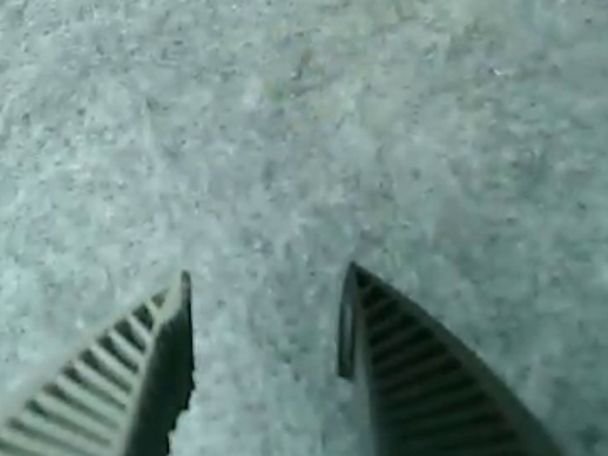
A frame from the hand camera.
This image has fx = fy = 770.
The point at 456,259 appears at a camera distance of 0.150 meters.
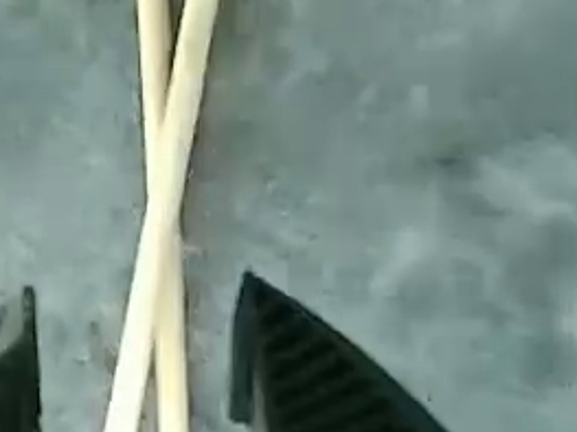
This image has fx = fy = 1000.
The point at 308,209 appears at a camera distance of 0.162 meters.
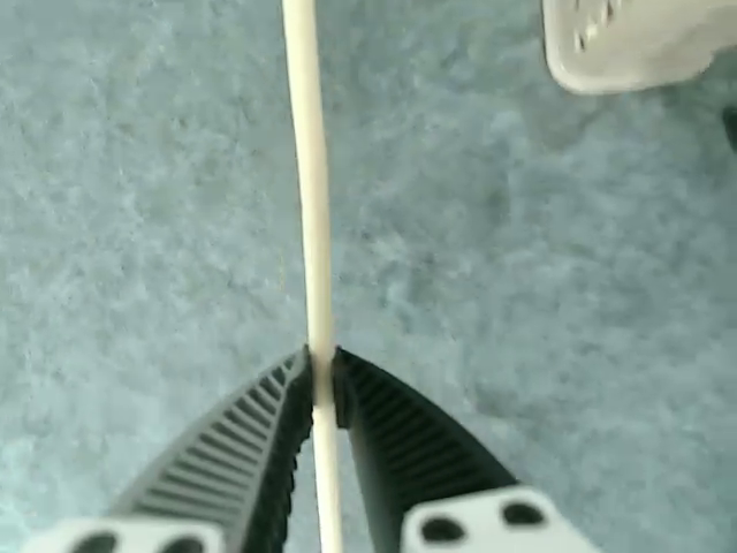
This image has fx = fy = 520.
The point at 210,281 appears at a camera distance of 0.247 meters.
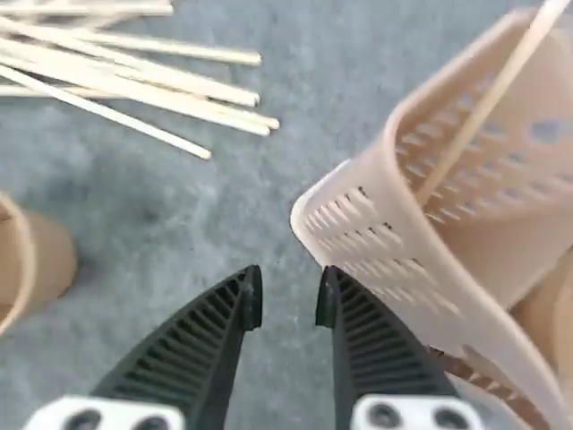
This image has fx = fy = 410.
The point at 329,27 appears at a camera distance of 0.292 meters.
